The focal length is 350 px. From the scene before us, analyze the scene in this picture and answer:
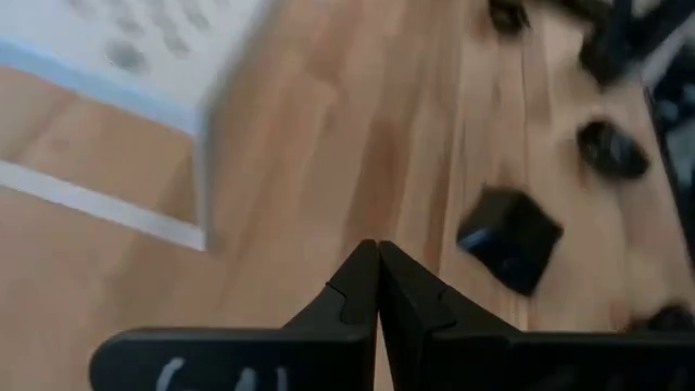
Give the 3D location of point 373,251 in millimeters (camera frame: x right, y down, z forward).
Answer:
(6, 14, 95)

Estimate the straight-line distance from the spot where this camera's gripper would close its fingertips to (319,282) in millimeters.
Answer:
155

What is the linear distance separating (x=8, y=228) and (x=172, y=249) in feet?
0.302

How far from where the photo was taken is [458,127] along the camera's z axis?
376 millimetres

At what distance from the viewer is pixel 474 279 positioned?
0.298 metres

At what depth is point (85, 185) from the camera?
0.234 meters

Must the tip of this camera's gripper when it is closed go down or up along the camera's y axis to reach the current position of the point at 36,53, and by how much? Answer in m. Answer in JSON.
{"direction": "up", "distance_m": 0.062}

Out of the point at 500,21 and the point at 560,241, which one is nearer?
the point at 560,241

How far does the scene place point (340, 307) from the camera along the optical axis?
0.064 meters

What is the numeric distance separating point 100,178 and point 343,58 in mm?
247

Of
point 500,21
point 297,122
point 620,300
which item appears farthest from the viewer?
point 500,21

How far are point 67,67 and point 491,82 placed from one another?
42.9 centimetres

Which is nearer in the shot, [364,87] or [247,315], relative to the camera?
[247,315]

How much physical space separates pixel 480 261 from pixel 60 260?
30.7 centimetres

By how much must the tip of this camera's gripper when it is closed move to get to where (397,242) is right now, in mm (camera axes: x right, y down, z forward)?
(29, 17, 181)

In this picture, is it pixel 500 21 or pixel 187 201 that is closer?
pixel 187 201

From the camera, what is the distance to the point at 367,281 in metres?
0.076

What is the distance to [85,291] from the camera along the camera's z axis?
0.680ft

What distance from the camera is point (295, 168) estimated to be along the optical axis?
29.0cm

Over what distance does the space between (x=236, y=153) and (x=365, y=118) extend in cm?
12.8

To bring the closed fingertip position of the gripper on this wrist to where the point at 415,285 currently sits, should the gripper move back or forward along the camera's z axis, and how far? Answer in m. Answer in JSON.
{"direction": "back", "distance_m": 0.035}

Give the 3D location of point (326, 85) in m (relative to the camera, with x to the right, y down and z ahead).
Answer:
(-0.023, -0.110, 0.342)

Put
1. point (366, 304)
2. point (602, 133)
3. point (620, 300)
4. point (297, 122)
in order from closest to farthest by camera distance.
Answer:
point (366, 304) < point (297, 122) < point (620, 300) < point (602, 133)

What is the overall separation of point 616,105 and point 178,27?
0.592 meters

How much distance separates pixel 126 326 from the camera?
20.6cm

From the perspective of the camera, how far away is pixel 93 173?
0.784ft

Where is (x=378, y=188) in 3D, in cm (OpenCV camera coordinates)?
(2.5, -0.9, 30.8)
